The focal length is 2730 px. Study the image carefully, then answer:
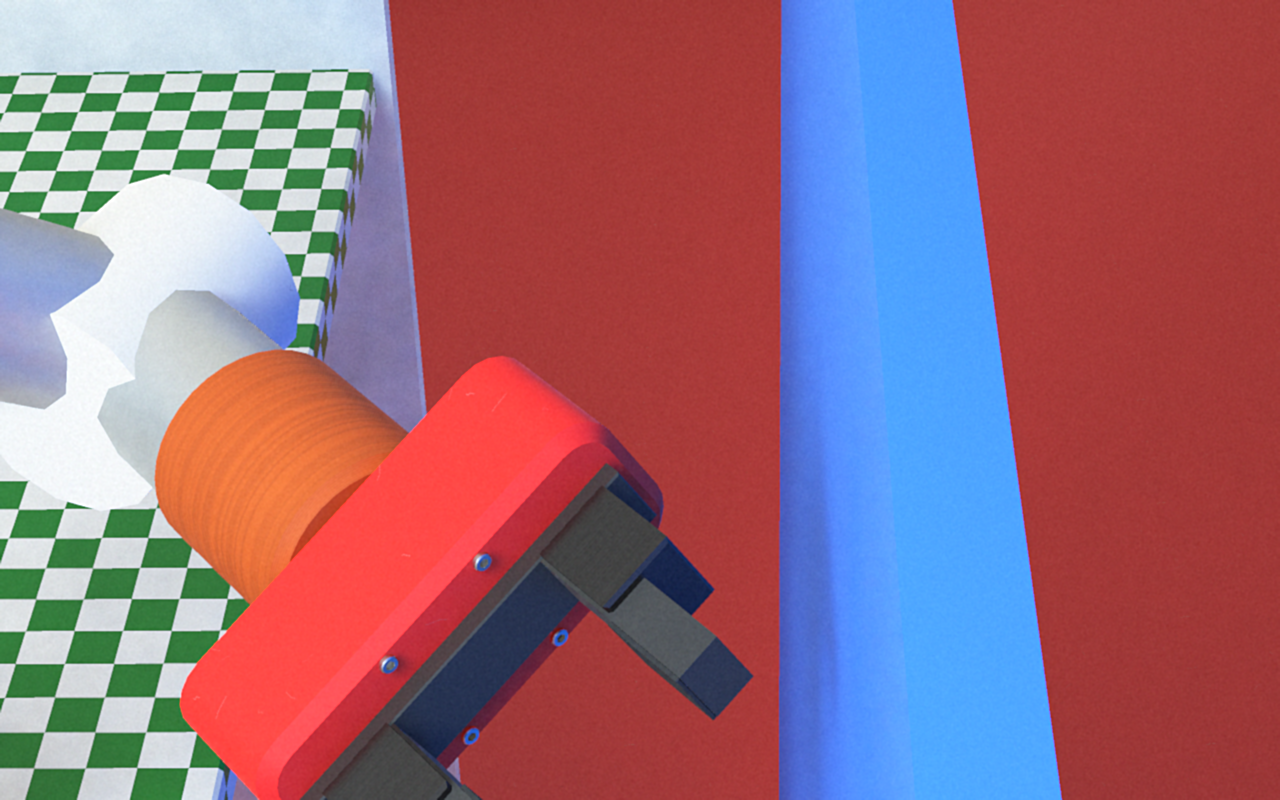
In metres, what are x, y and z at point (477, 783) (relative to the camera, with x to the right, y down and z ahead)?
(-0.129, 0.304, 2.160)

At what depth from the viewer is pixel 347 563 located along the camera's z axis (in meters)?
0.686

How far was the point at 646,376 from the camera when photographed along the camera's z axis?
259.8 centimetres

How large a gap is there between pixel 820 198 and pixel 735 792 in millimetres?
1377

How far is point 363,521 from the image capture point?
69.1 cm

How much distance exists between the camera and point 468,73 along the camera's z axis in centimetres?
307.9

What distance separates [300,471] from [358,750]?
0.077 m

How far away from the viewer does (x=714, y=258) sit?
9.053 ft

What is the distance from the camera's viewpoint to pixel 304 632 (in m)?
0.680

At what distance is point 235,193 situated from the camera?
4.941 feet

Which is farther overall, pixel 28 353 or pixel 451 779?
pixel 28 353

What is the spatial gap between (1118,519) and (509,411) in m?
1.778

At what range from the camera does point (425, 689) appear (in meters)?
0.675

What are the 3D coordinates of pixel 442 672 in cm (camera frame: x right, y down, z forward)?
(-4.9, 6.8, 67.6)

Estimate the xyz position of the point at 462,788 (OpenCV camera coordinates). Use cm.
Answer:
(-4.2, 9.3, 65.3)

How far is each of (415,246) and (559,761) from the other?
77.7 centimetres

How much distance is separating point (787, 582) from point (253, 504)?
826mm

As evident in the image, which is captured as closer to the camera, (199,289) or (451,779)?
(451,779)

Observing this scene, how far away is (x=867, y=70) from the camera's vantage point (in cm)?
53.9

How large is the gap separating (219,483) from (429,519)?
7.1cm

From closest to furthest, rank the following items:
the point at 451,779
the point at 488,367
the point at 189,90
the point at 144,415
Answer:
the point at 451,779
the point at 488,367
the point at 144,415
the point at 189,90

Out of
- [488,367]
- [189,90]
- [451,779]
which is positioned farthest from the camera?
[189,90]

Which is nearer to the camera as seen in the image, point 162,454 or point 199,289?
point 162,454
